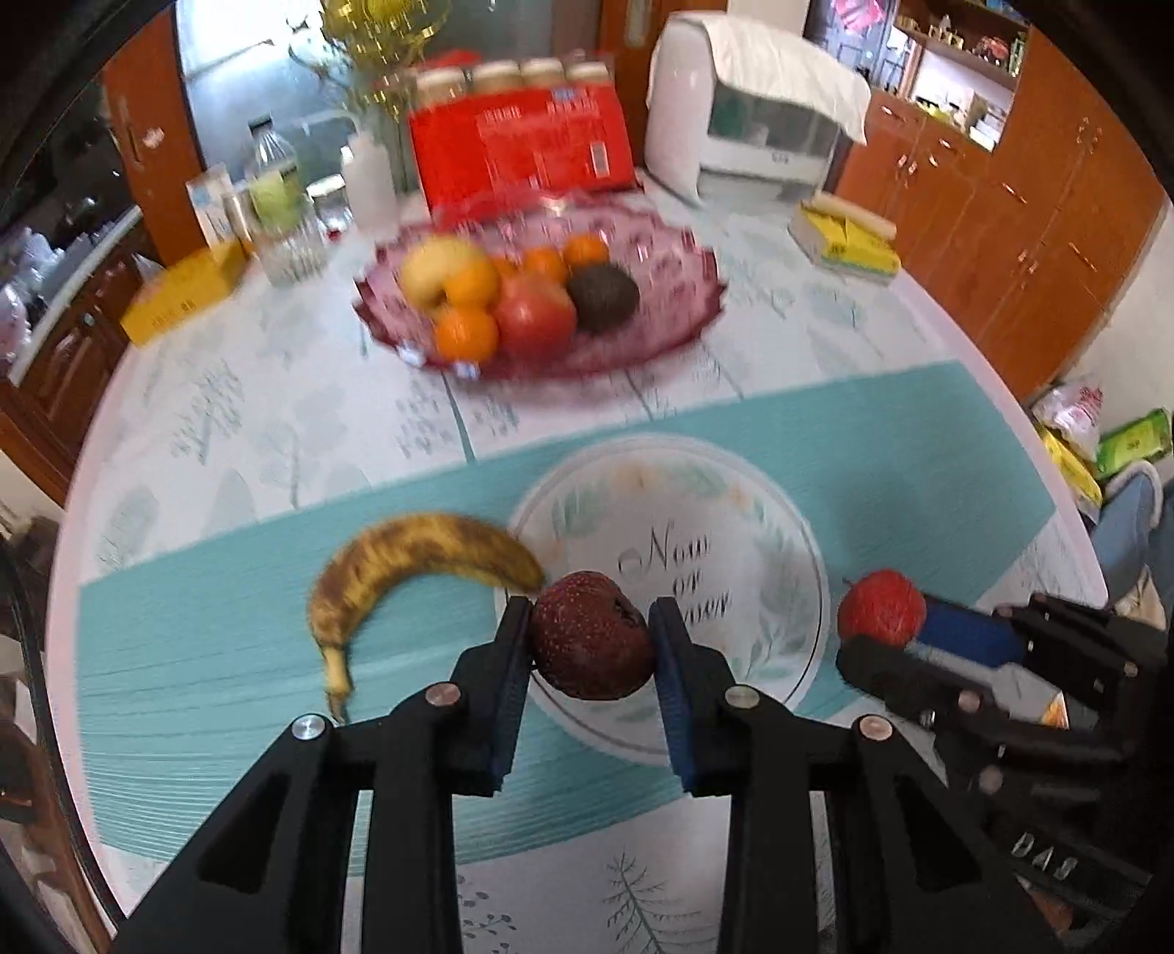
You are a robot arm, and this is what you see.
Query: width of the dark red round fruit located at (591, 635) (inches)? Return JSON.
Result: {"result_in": 1.2}
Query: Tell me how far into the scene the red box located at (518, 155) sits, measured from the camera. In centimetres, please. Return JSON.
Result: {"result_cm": 39.9}
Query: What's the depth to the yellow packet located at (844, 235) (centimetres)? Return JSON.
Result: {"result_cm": 43.2}
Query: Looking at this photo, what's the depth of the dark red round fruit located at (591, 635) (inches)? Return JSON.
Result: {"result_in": 4.0}
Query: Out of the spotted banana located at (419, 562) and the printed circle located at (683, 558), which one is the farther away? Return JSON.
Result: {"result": "printed circle"}
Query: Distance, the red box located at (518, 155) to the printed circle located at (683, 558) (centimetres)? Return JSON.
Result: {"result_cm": 46.5}
